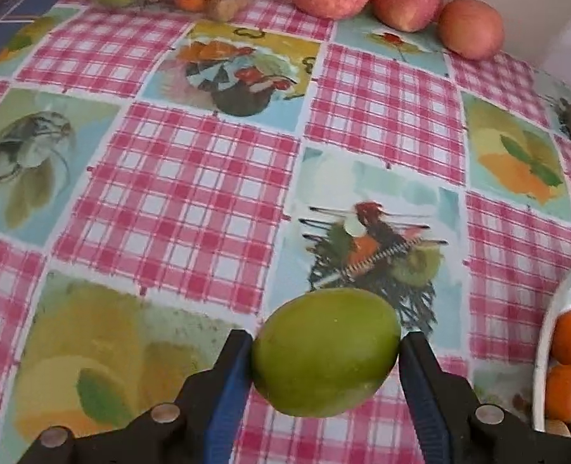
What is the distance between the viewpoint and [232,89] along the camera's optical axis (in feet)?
0.89

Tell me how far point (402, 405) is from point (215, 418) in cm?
14.0

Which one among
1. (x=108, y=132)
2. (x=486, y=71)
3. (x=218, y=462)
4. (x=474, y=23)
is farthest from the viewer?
(x=486, y=71)

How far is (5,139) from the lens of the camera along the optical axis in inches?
8.84

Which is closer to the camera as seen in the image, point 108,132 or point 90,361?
point 90,361

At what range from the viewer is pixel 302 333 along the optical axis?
0.352 ft

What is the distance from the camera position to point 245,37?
30.8cm

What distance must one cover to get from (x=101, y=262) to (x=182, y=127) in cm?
10.6

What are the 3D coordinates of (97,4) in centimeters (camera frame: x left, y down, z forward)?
(19.5, -22.7, 31.0)

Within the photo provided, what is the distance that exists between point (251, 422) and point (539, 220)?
260 millimetres

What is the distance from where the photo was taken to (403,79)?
30.9 centimetres

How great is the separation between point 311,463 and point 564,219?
0.28 metres

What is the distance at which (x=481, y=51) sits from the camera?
33.7 centimetres

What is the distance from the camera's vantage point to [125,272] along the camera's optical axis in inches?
7.81

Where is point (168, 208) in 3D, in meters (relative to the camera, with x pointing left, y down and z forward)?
(0.069, -0.014, 0.221)

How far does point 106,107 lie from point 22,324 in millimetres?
158

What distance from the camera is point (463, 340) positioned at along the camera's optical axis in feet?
0.69

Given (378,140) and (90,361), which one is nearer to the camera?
(90,361)

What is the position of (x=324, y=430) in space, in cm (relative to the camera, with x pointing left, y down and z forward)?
(-1.8, 9.9, 17.6)

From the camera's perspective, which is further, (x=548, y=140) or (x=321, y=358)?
(x=548, y=140)

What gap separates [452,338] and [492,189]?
12.9 centimetres

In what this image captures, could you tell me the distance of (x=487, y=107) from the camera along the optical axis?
1.039 ft

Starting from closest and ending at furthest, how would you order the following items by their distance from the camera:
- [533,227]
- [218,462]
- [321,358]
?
1. [218,462]
2. [321,358]
3. [533,227]
